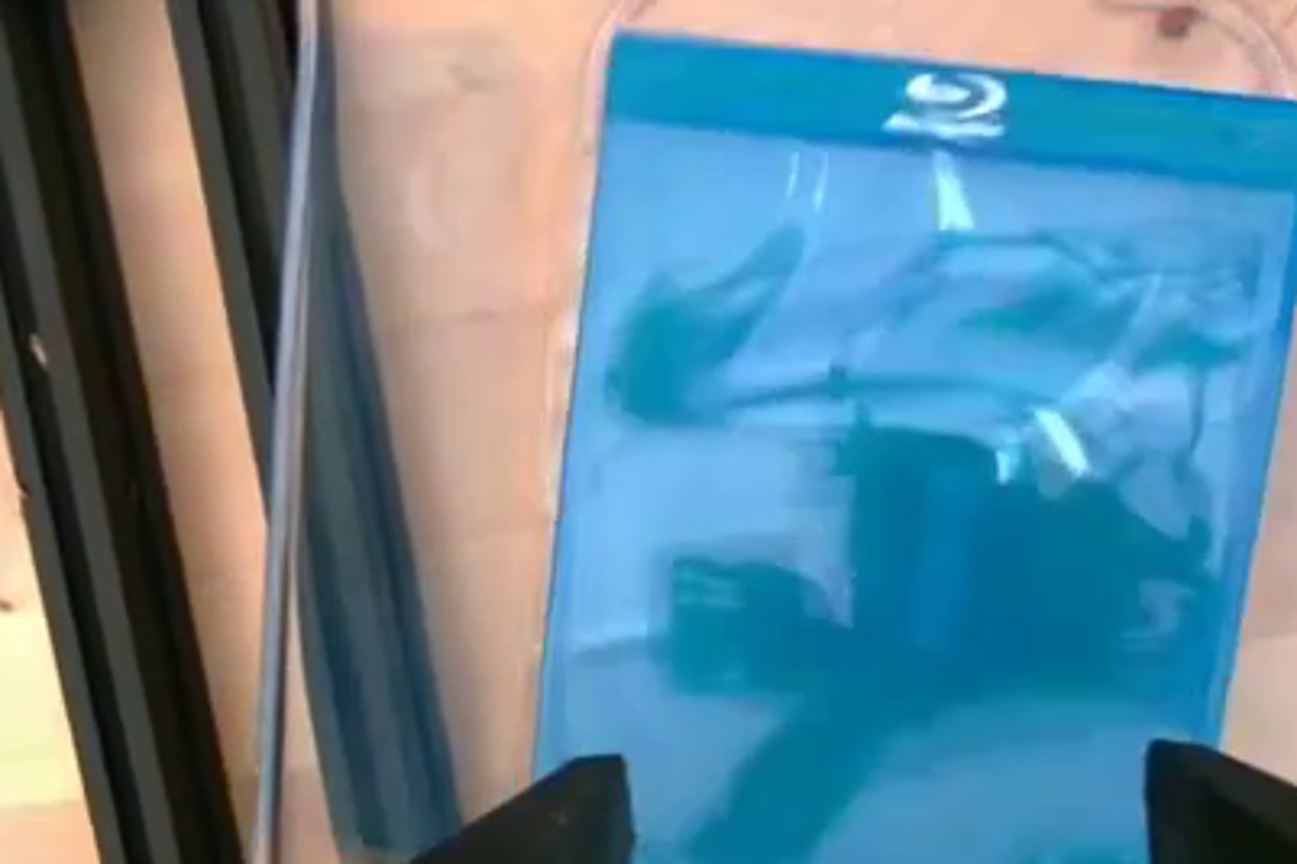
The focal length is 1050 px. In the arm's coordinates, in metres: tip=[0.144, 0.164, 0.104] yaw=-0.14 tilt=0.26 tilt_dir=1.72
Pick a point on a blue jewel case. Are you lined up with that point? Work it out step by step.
Blue jewel case: at (923, 499)
Spot straight below the gripper: (877, 643)
Gap right in the image ≈ 0.009 m
Gap up in the image ≈ 0.028 m
Image right, in the arm's axes = (cos(yaw), sin(yaw)) = (cos(-0.14), sin(-0.14)) = (0.990, -0.140)
Image up, in the arm's axes = (-sin(yaw), cos(yaw)) = (0.140, 0.990)
Move = gap right × image right + gap up × image up = 0.009 × (0.990, -0.140) + 0.028 × (0.140, 0.990) = (0.013, 0.026) m
Goal = tip + move = (0.144, 0.164) + (0.013, 0.026) = (0.157, 0.190) m
Length of the move = √(0.013² + 0.026²) = 0.029 m
Lined up (within 0.02 m)? 0.029 ≥ 0.02, so no
